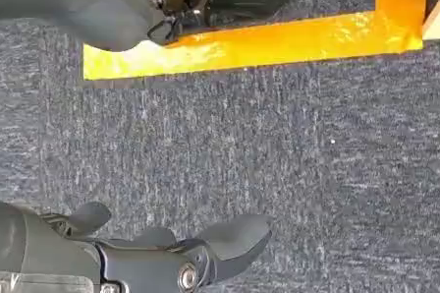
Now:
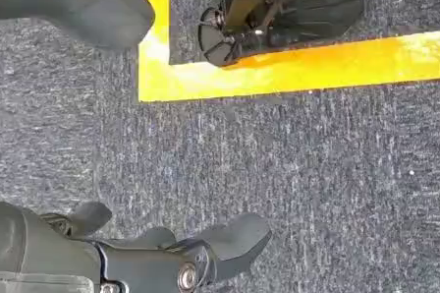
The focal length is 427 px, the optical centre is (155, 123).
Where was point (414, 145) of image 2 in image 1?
[335, 116]
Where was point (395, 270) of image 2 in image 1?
[318, 229]
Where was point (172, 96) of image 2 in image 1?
[116, 74]
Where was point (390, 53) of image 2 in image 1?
[315, 33]
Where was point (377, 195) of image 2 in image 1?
[303, 162]
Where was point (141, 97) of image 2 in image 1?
[86, 75]
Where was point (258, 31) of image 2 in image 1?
[196, 11]
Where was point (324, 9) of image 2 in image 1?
out of view
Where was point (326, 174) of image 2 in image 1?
[259, 145]
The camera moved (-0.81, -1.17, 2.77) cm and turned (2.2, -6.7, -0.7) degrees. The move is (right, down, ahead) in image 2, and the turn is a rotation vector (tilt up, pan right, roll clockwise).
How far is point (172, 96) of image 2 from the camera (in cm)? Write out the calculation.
Match in image 1: (116, 74)
Lens distortion: small
Without the rotation = (116, 74) rotated by (-2.2, 6.7, 0.7) degrees = (167, 91)
Disparity in x = 167 − 172 = -5 px, too small to triangulate
Estimated depth ≈ 73.4 cm
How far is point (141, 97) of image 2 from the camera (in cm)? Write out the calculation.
Match in image 1: (86, 75)
Lens distortion: small
Without the rotation = (86, 75) rotated by (-2.2, 6.7, 0.7) degrees = (137, 92)
Disparity in y = 92 − 97 = -5 px, too small to triangulate
Estimated depth ≈ 76.5 cm
